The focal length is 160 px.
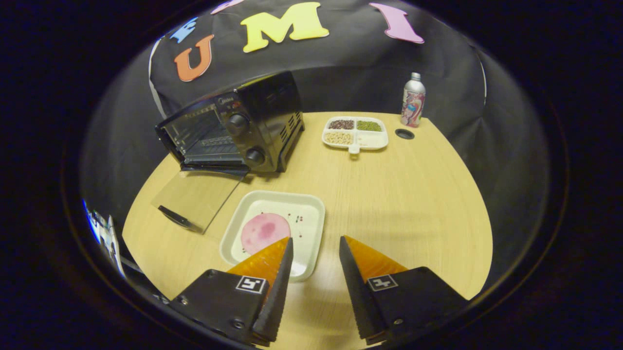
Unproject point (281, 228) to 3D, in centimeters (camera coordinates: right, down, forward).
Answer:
(-4.6, 8.2, 21.5)

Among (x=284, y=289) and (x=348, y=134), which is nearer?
(x=284, y=289)

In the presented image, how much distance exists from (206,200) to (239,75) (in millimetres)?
622

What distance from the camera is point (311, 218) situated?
22.3 cm

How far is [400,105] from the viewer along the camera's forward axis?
0.484 meters

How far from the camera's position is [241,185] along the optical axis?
29.8 cm

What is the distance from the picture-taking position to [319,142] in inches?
14.30

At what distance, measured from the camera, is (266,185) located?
28.7 cm

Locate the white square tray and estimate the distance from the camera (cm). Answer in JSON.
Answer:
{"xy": [306, 221], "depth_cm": 22.0}

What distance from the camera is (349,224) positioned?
0.679 ft

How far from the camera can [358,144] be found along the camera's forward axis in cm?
31.4

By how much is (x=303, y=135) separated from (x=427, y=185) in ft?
1.053

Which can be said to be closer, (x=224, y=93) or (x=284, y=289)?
(x=284, y=289)

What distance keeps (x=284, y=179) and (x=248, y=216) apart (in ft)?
0.335

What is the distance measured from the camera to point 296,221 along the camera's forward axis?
0.222m

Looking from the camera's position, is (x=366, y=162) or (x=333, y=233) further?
(x=366, y=162)

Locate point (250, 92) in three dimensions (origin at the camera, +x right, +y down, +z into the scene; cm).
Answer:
(-9.2, -14.4, 18.3)

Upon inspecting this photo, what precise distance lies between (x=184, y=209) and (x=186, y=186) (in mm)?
96

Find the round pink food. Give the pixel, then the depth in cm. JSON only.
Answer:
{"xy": [265, 231], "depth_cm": 21.3}
